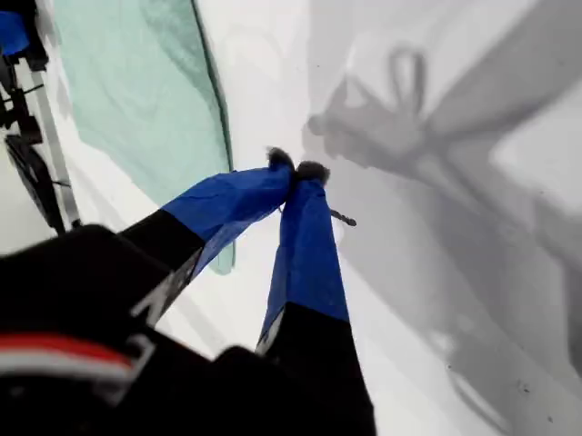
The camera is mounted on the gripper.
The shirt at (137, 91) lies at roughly 0.313 m from the camera.
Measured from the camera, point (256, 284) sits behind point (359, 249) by 0.075 m.
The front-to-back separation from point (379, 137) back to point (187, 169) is 0.123 m.
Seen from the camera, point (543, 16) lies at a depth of 0.113 m.
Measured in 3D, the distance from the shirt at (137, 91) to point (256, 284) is 0.163 m.
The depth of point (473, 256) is 0.148 m.
